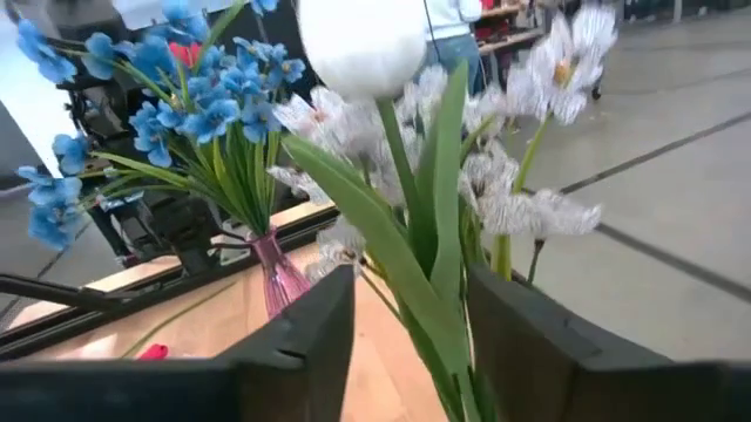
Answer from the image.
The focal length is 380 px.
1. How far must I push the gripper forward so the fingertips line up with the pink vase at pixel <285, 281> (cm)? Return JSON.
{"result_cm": 25.8}
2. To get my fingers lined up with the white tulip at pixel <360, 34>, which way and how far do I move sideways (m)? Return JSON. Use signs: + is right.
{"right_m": -0.015}
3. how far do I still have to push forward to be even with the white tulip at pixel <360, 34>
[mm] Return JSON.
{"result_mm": 7}
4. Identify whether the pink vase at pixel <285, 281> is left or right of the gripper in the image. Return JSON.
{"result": "left"}
